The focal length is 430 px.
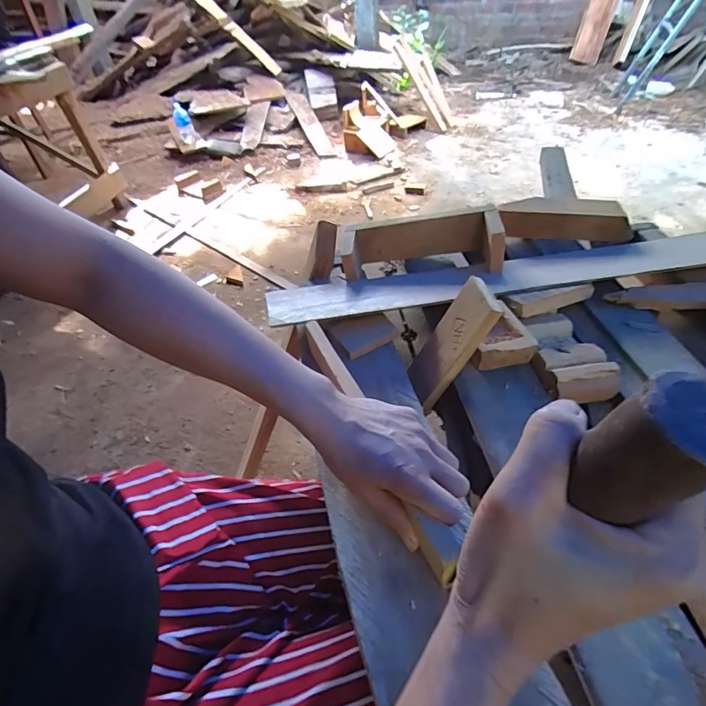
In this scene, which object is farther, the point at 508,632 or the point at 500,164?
the point at 500,164

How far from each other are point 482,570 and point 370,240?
1.682 ft

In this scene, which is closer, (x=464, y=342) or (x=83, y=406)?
(x=464, y=342)

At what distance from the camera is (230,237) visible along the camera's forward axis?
214.6 centimetres

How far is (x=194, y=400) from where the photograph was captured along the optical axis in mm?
1366

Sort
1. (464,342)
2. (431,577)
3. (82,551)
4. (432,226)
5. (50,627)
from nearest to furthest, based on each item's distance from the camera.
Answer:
1. (50,627)
2. (82,551)
3. (431,577)
4. (464,342)
5. (432,226)

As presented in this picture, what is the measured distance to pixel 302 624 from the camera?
0.432 m

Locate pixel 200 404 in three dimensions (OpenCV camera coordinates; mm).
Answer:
(-481, 161, 1348)

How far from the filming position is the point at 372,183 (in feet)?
7.941

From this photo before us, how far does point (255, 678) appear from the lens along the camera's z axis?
352mm

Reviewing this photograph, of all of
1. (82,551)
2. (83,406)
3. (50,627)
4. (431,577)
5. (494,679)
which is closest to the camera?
(494,679)

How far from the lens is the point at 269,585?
0.425 meters

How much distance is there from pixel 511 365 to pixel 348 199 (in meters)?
2.086

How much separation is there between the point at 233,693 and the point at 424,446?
24.5cm

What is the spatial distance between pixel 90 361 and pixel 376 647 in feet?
5.140

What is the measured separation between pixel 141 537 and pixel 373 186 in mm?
2320

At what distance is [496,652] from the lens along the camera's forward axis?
6.36 inches

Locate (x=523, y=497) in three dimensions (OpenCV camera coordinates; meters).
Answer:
(0.062, 0.052, 0.155)

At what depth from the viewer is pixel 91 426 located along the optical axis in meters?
1.320

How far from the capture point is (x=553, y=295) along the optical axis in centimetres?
51.6

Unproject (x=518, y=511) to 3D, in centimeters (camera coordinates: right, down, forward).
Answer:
(6.0, 5.8, 15.6)

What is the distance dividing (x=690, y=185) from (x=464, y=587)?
286.5 cm

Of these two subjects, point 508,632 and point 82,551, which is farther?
point 82,551
